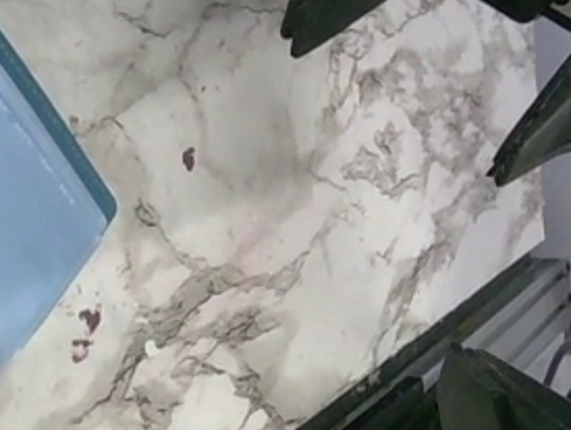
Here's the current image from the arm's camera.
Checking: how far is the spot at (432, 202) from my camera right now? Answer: 20.6 inches
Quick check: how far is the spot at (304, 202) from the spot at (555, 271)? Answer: 16.0 inches
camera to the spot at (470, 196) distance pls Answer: 22.6 inches
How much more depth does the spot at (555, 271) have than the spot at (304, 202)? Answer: 13.0 inches
